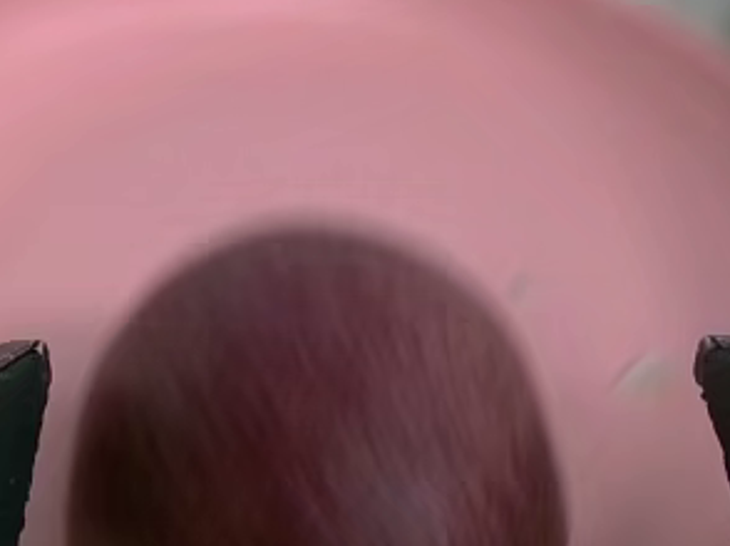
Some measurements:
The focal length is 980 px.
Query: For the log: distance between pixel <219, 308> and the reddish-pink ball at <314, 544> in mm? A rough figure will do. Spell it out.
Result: Twenty-six millimetres
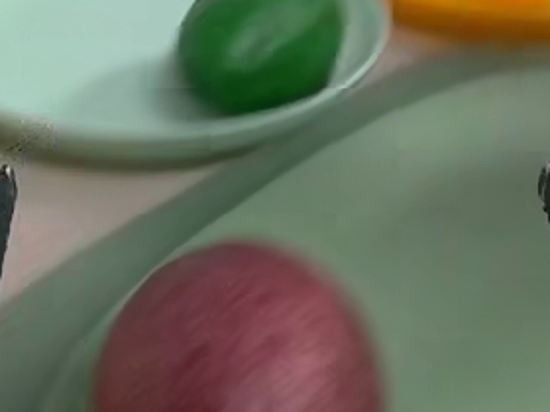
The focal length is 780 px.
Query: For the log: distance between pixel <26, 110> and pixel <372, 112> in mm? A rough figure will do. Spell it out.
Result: One hundred twenty-five millimetres
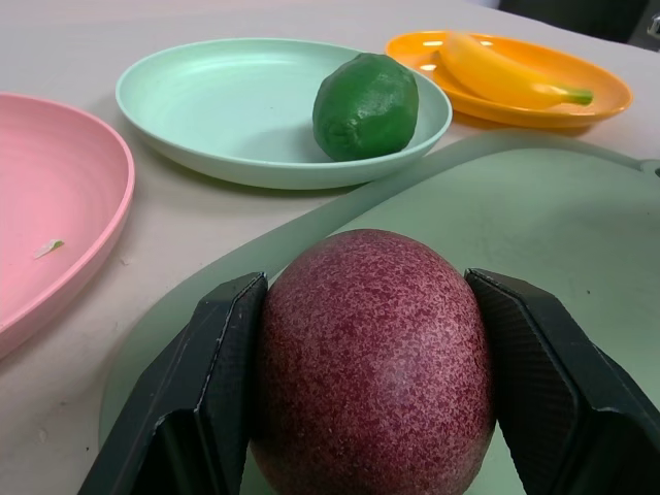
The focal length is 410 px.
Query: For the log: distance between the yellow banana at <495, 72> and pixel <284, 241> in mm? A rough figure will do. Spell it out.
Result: Two hundred thirty-five millimetres
